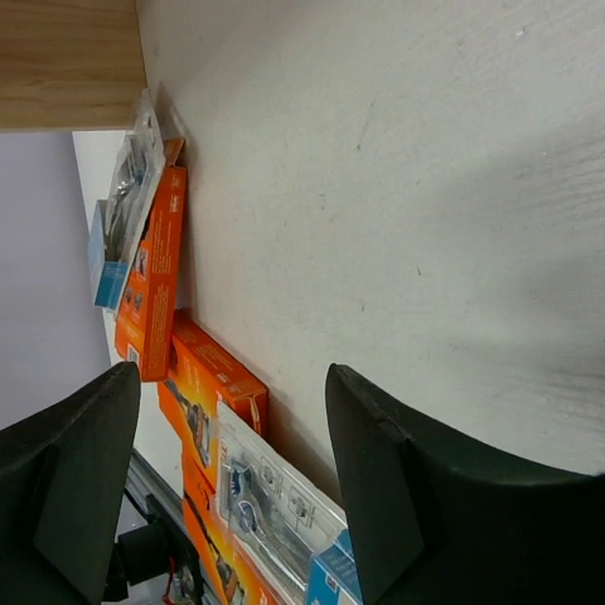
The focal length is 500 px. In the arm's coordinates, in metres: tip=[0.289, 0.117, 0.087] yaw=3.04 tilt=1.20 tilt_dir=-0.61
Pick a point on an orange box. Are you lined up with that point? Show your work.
Orange box: pixel (150, 293)
Where the gripper would land, going straight down: (435, 316)
Gap right in the image ≈ -0.239 m
Gap up in the image ≈ -0.072 m (measured in the arm's xy plane; from this camera angle, the point appears above the landing spot)
Image right, in the arm's axes = (cos(yaw), sin(yaw)) = (cos(3.04), sin(3.04)) = (-0.995, 0.101)
Image up, in the arm's axes = (-sin(yaw), cos(yaw)) = (-0.101, -0.995)
Move = gap right × image right + gap up × image up = -0.239 × (-0.995, 0.101) + (-0.072) × (-0.101, -0.995) = (0.245, 0.048) m
Goal = tip + move = (0.289, 0.117) + (0.245, 0.048) = (0.534, 0.165) m
Length of the move = √(0.245² + 0.048²) = 0.250 m
Lined up (within 0.02 m)? 0.250 ≥ 0.02, so no
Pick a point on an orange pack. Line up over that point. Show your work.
Orange pack: pixel (237, 582)
Where the gripper would land, going straight down: (435, 316)
Gap right in the image ≈ -0.109 m
Gap up in the image ≈ -0.257 m
Image right, in the arm's axes = (cos(yaw), sin(yaw)) = (cos(3.04), sin(3.04)) = (-0.995, 0.101)
Image up, in the arm's axes = (-sin(yaw), cos(yaw)) = (-0.101, -0.995)
Move = gap right × image right + gap up × image up = -0.109 × (-0.995, 0.101) + (-0.257) × (-0.101, -0.995) = (0.134, 0.245) m
Goal = tip + move = (0.289, 0.117) + (0.134, 0.245) = (0.423, 0.362) m
Length of the move = √(0.134² + 0.245²) = 0.279 m
Already lined up (within 0.02 m)? 0.279 ≥ 0.02, so no
